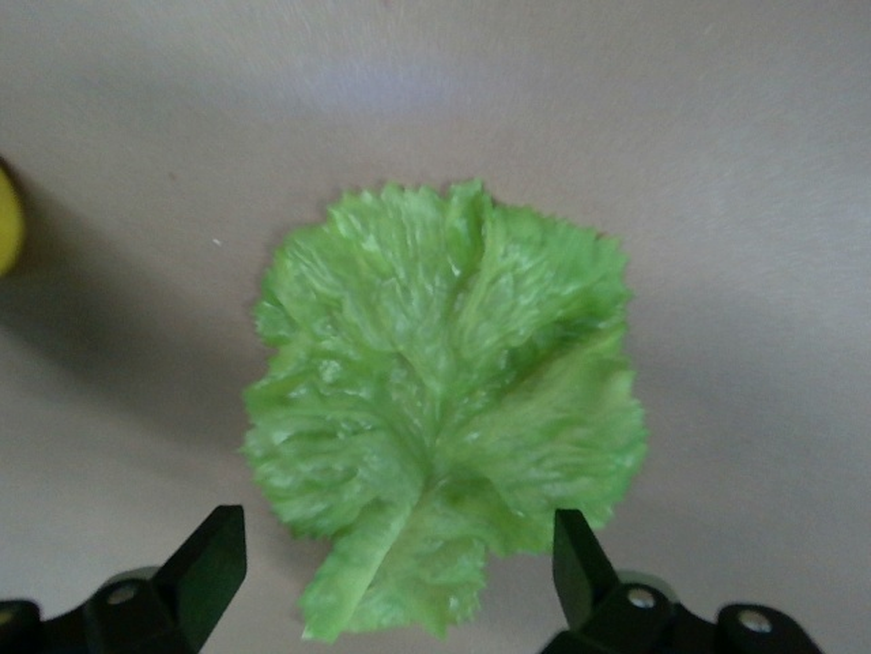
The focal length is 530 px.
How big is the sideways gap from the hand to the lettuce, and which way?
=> Right 1.2cm
